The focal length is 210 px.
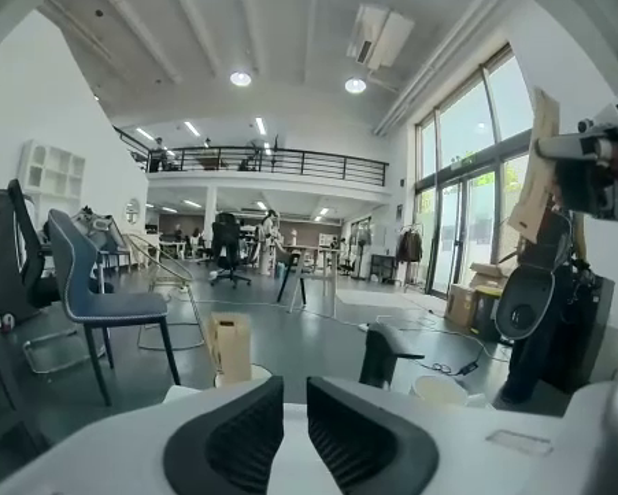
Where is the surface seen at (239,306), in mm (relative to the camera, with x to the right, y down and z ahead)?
(-794, 663, 2183)

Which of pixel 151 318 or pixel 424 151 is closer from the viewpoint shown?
pixel 151 318

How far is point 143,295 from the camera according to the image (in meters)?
0.838

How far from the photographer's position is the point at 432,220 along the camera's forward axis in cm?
450.4

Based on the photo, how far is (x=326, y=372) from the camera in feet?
3.649

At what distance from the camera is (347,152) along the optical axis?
625.9 cm

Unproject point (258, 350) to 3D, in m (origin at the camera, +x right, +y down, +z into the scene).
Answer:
(-0.347, 0.711, 1.283)

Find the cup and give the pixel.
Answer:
[441, 392]

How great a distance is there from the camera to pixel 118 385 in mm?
605

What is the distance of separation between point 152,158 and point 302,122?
4954 millimetres

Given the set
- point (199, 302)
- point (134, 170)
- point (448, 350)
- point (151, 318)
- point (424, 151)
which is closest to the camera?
point (151, 318)

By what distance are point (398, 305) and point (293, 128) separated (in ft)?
19.020

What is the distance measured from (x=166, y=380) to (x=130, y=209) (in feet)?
14.901

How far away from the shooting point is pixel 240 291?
288.9 cm

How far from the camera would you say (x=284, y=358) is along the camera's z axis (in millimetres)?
1221

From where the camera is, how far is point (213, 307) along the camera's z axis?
2.021m

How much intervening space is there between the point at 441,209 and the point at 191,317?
4.975 meters
